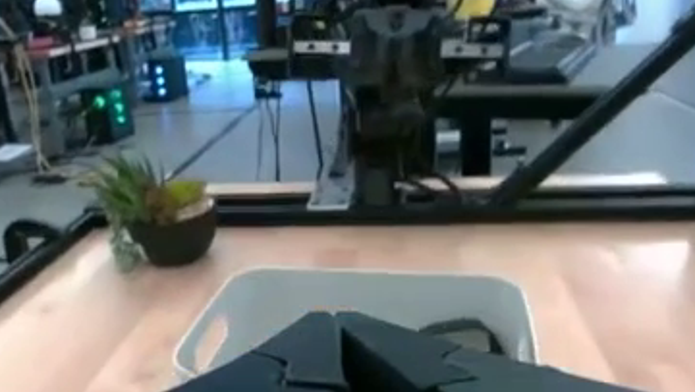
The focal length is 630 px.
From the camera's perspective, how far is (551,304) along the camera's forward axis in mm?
547

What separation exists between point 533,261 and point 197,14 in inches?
167.63

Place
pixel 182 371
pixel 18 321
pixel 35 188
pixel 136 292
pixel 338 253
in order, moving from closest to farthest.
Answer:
1. pixel 182 371
2. pixel 18 321
3. pixel 136 292
4. pixel 338 253
5. pixel 35 188

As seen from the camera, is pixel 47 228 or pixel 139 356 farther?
pixel 47 228

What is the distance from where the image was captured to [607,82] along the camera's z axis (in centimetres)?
110.2

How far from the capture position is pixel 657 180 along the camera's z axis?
81.0 cm

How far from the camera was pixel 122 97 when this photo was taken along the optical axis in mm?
4246

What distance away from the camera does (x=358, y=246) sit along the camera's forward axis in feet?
2.230

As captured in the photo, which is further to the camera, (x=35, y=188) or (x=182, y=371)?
(x=35, y=188)

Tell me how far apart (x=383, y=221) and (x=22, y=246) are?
16.91 inches

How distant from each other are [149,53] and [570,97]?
3889mm

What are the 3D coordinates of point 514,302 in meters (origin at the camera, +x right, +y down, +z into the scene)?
(0.102, 0.067, 0.403)

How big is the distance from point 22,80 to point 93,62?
609mm

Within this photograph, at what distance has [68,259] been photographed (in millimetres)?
672

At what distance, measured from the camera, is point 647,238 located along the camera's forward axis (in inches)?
26.29

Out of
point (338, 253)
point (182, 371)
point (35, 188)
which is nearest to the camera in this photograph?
point (182, 371)

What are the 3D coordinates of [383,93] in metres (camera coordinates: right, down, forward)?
(0.036, -0.109, 0.691)

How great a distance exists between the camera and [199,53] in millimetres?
4523

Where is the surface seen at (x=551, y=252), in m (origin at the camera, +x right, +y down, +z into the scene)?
(0.198, 0.057, 0.645)

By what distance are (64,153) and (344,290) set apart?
13.255 feet

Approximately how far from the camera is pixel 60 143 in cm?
394.8

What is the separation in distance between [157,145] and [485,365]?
145.05 inches

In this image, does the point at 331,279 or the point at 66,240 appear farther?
the point at 66,240
